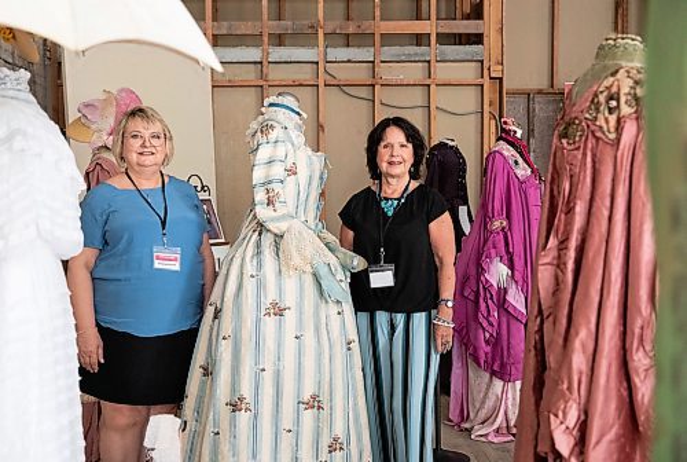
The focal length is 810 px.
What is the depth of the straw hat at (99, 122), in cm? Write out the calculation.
Edges: (133, 89), (90, 148)
True size: about 33.6 cm
Size in pixels = sqrt((133 - 90)^2 + (148 - 89)^2) = 73 px
Depth = focal length * true size / size in pixels = 810 * 33.6 / 73 = 372.8 cm
